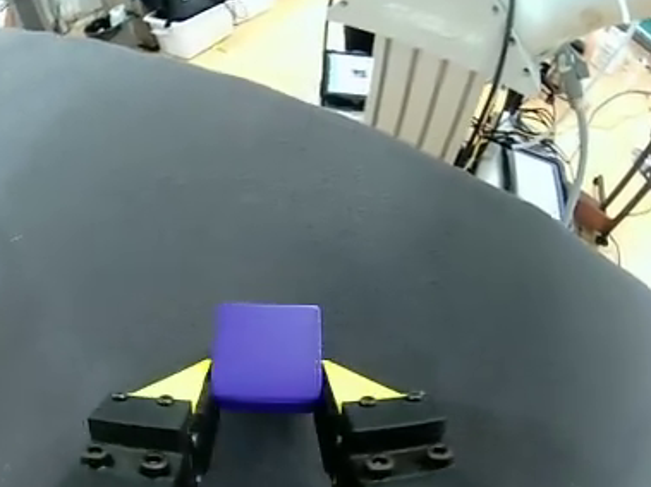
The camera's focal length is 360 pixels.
Less than 40 centimeters between the lens and the surface at (203, 139)? -> yes
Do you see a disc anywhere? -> no
Kindly provide the distance between the surface at (23, 23) and the smooth purple cube at (267, 355). -> About 282.4 centimeters, straight-line.
